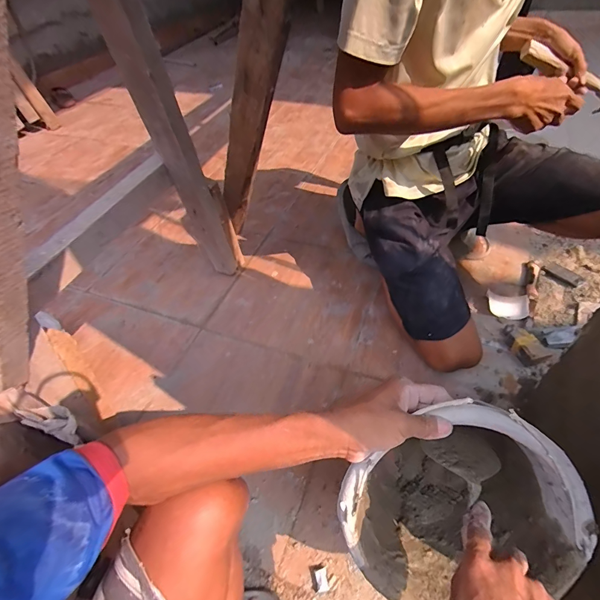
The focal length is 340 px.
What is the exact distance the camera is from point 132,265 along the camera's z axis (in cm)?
105.3

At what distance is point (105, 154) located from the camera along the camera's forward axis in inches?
56.44

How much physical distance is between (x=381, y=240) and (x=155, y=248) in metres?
0.715

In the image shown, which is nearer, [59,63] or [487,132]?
[487,132]

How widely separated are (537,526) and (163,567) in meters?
0.396

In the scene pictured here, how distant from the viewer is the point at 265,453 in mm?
331

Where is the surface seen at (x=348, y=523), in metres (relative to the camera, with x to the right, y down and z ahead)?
(0.054, 0.245, 0.371)

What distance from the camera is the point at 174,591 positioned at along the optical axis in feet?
1.038

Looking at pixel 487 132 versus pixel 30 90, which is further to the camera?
pixel 30 90

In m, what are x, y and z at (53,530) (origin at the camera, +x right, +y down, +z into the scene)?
(-0.179, 0.168, 0.259)

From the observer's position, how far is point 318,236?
42.43 inches

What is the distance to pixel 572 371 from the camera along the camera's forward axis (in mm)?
517

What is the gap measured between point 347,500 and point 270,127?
1.564 meters

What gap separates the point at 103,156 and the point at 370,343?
4.335 ft

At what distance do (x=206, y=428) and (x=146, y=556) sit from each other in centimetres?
12.4

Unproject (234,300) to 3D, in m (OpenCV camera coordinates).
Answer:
(-0.175, 0.001, 0.938)

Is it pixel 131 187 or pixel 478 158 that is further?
pixel 478 158

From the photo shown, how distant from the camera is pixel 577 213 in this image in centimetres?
61.4

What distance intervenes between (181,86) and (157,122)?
1740 mm

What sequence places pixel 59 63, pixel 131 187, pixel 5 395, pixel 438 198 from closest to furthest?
pixel 5 395
pixel 131 187
pixel 438 198
pixel 59 63

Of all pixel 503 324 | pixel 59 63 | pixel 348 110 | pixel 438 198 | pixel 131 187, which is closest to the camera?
pixel 348 110

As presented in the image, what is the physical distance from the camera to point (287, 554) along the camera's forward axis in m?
0.573

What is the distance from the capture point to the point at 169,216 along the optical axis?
117.3 cm
